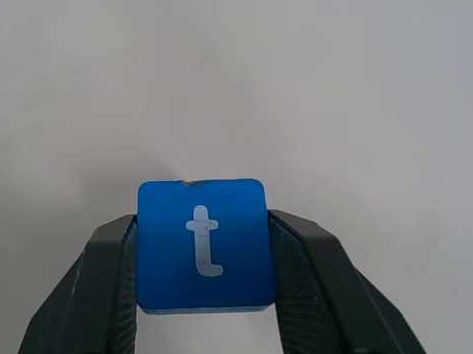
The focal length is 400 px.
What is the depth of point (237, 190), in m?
0.100
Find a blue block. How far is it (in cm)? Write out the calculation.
Pixel: (204, 242)
Opposite edges: (203, 181), (206, 310)
Size in pixels = √((206 - 203)² + (310 - 181)²) = 129 px
Physical size ≈ 3.2 cm
Distance from the camera = focal length × physical size / size in pixels = 400 × 3.2 / 129 = 9.9 cm
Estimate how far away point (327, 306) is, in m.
0.063
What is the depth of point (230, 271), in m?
0.090
